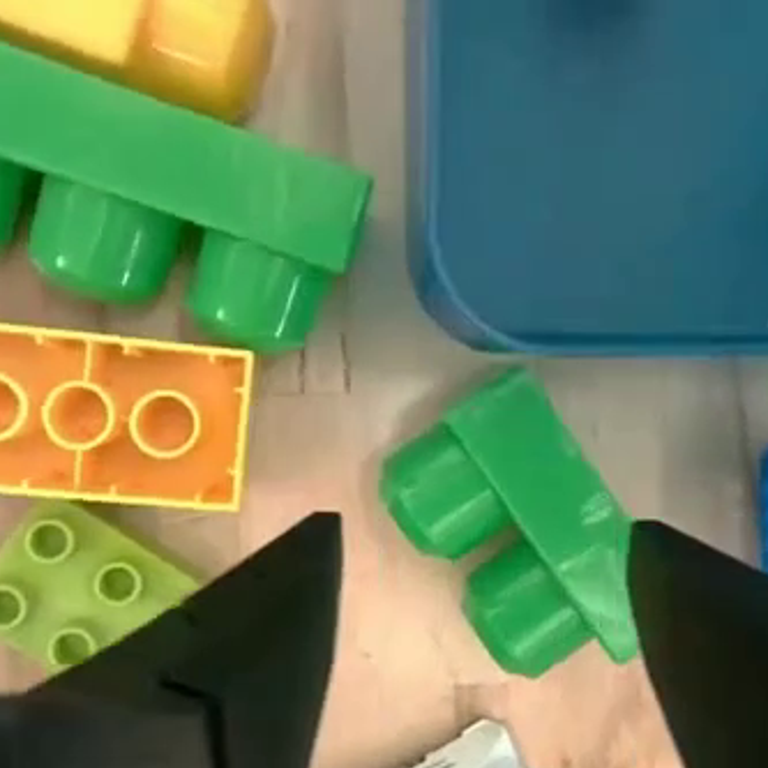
[request] If a tool sits on the right side of the green brick @ column 74, row 586 in the camera's view and pushes it sideways, will the green brick @ column 74, row 586 move away from the gripper?
[reply] yes
[request] If I poke the blue tray @ column 637, row 128 on its right side, will it slide toward the centre of the photo?
[reply] yes
[request] The green brick @ column 74, row 586 should sit in the middle of the final image. Trimming is not allowed, only adding canvas: which side, right or left?
[reply] left
[request] Which way must the camera pan, right or left, for the blue tray @ column 637, row 128 to leave the frame without ever passing the middle?
[reply] left
